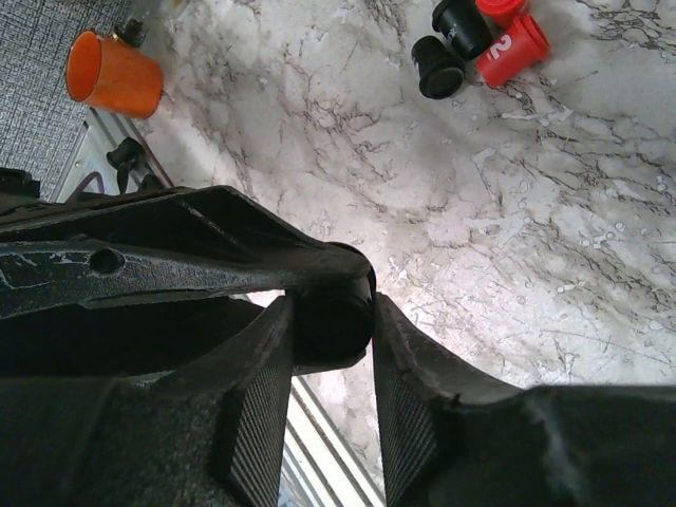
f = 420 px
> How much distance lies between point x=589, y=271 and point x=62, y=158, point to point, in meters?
0.769
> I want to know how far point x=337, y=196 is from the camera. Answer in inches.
15.4
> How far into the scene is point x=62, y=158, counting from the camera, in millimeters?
683
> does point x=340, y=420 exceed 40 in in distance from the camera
No
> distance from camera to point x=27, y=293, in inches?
4.6
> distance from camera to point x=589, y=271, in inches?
10.9
